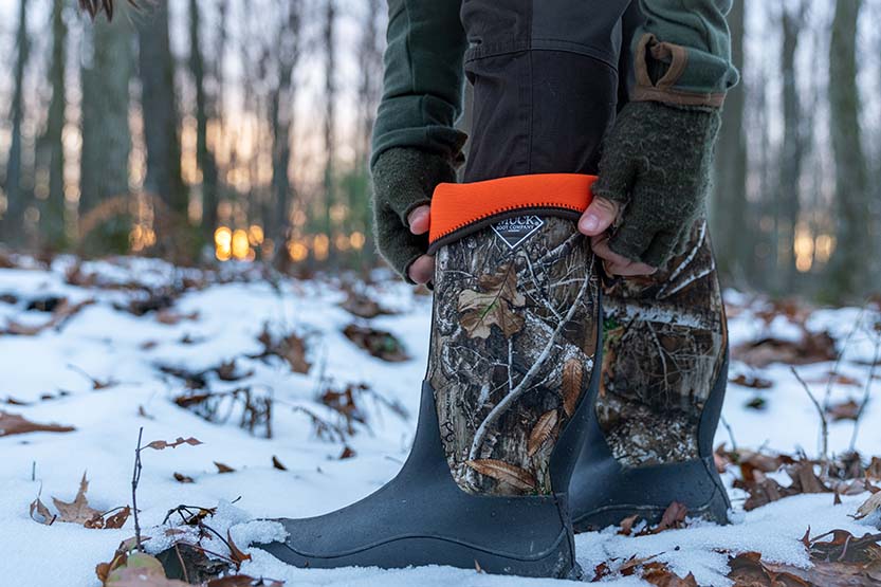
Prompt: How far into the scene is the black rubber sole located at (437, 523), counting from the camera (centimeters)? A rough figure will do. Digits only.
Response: 96

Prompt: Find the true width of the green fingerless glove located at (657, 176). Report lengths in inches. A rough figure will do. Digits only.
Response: 4

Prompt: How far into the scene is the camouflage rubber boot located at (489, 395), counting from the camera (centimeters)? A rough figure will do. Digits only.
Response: 96

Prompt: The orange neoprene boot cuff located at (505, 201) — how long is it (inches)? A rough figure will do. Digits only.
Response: 6

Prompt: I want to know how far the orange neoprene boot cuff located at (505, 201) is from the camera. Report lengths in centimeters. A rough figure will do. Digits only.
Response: 98

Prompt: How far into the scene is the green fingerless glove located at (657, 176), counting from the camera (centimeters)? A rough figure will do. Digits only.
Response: 97

